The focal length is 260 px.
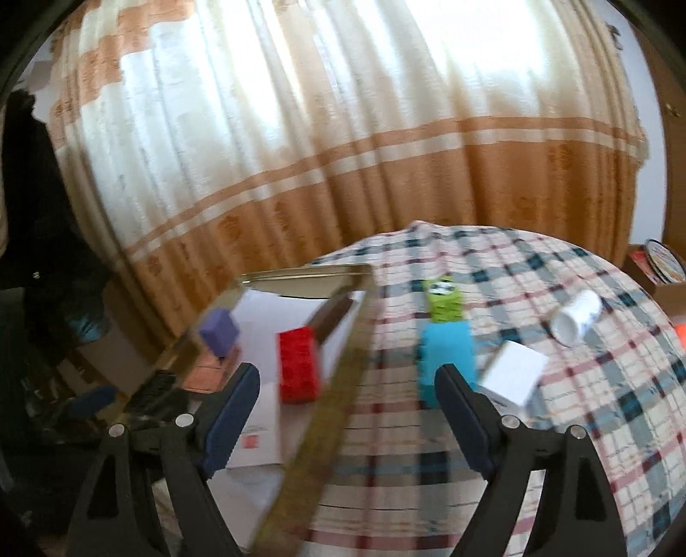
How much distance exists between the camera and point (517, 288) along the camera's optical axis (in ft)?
0.820

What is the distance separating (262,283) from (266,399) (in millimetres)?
204

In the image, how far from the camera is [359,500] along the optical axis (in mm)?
133

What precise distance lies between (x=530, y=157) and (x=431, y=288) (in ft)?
1.812

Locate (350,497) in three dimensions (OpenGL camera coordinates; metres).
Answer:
(0.003, -0.133, -0.136)

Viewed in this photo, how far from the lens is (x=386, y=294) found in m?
0.319

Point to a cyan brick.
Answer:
(446, 356)

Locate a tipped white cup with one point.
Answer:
(575,319)

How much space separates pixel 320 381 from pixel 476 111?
59.2cm

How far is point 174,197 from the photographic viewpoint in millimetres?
633

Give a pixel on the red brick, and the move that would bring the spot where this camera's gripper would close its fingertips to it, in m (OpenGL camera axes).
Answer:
[299,364], offset (-0.038, -0.019, -0.073)

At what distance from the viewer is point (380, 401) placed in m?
0.198

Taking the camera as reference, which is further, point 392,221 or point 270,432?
point 392,221

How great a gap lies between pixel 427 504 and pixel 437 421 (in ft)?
0.209

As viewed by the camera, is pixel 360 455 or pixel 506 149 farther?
pixel 506 149

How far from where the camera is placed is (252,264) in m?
0.758

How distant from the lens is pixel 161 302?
85.3 cm

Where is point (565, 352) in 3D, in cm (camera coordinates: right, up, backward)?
(18.9, -4.9, -16.4)

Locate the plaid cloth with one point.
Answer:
(611,400)

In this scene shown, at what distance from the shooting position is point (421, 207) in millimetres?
552

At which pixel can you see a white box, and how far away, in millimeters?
[512, 371], 155 millimeters

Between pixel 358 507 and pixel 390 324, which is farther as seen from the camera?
pixel 390 324
